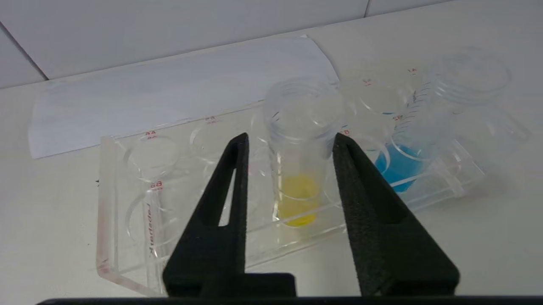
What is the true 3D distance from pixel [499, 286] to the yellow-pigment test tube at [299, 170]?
I'd say 0.169 meters.

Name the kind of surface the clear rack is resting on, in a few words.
A plain, light-coloured flat surface

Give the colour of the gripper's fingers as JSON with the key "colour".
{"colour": "black"}

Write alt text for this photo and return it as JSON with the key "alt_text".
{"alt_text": "A robot gripper around a clear tube in a transparent rack, with a sheet of white paper behind it."}

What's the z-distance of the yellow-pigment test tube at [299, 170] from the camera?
0.127 meters or so.

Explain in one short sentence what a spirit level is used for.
A spirit level is used to check whether a surface is perfectly horizontal or vertical.

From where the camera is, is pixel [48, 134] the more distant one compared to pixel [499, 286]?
Yes.

